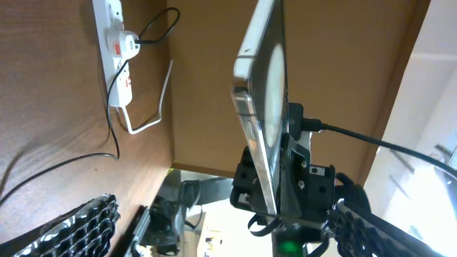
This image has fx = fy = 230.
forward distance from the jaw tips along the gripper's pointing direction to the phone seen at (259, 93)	0.014 metres.
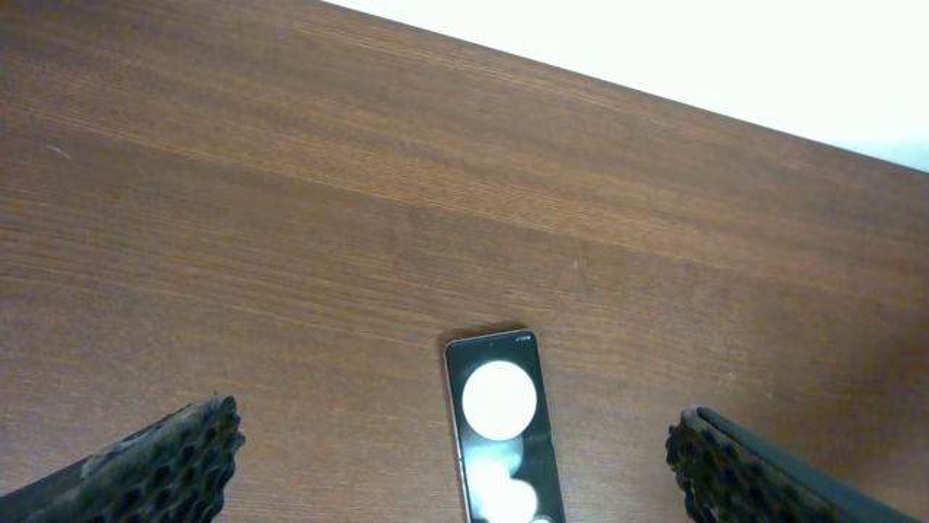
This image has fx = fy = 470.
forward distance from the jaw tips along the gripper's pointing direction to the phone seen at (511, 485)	0.165 metres.
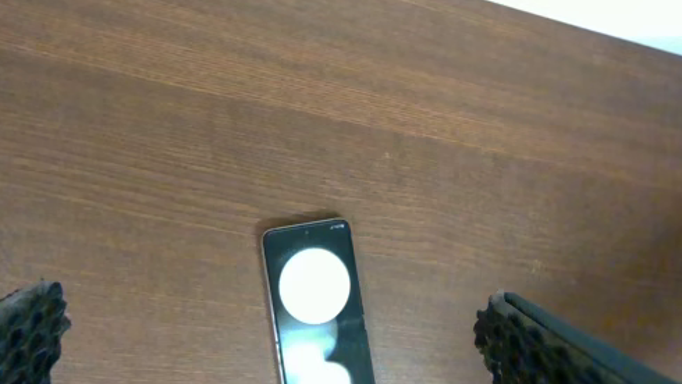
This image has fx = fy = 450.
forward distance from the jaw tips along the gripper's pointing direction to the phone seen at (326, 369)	0.164 metres.
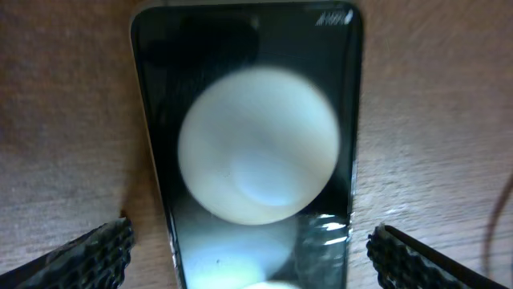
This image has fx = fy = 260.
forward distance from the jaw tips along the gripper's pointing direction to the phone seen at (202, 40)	0.018 metres.
